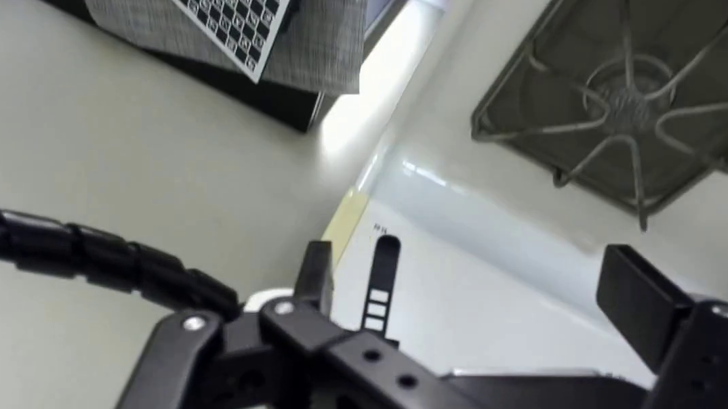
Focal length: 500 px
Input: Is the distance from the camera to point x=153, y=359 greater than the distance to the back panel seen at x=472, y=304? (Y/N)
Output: N
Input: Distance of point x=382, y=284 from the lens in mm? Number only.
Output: 418
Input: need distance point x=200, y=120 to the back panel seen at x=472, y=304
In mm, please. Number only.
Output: 529
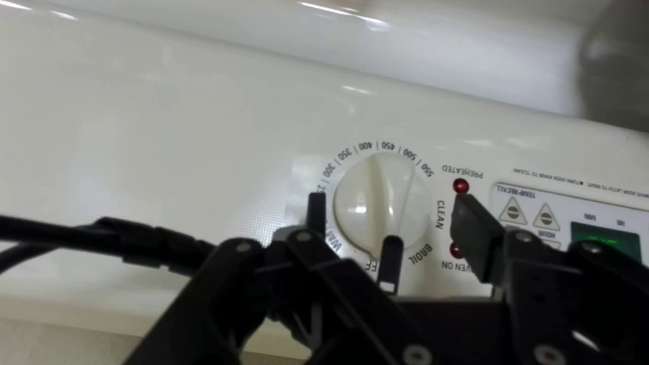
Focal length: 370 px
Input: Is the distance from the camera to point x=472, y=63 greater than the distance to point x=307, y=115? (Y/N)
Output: Y
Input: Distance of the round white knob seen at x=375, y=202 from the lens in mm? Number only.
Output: 189
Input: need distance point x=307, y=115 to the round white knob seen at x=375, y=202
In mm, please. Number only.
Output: 61
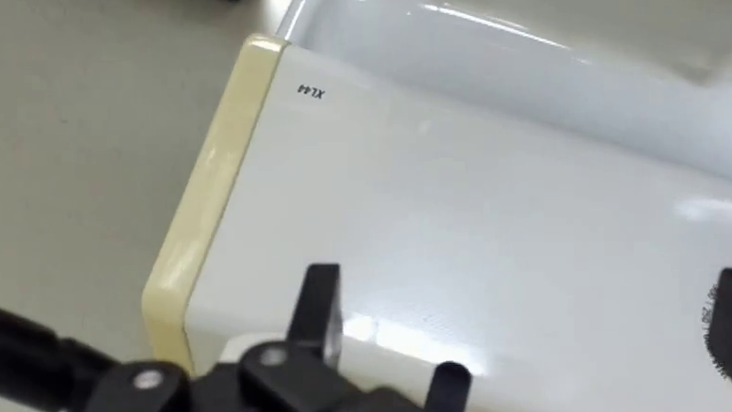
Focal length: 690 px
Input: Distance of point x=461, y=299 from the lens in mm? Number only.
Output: 324
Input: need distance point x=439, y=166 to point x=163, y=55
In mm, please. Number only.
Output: 416
